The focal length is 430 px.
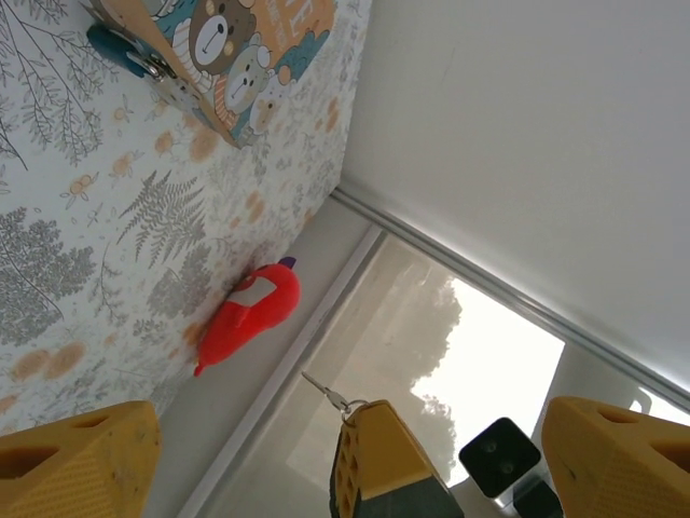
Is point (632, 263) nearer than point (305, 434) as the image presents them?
Yes

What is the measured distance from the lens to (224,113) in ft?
0.870

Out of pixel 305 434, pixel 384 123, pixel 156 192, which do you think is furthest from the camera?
pixel 305 434

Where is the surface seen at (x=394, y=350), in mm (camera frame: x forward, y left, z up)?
(944, -119, -202)

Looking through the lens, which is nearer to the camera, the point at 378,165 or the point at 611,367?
the point at 378,165

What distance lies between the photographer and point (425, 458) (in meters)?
0.209

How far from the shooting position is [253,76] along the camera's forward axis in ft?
0.891

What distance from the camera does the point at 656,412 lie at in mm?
951

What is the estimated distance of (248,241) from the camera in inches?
25.40

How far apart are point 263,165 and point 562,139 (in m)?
0.422

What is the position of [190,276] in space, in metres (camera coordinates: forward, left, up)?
(0.527, 0.187, -0.022)

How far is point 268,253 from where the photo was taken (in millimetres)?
775

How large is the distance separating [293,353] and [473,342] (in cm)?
40.5

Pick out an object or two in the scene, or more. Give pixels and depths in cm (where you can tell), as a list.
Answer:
- padlock [119,49]: 23.4 cm
- thin silver key [325,391]

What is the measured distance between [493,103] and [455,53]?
9.1 cm

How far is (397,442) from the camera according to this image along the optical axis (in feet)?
0.675

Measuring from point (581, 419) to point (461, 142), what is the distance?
0.689 m

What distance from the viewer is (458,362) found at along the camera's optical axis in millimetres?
943
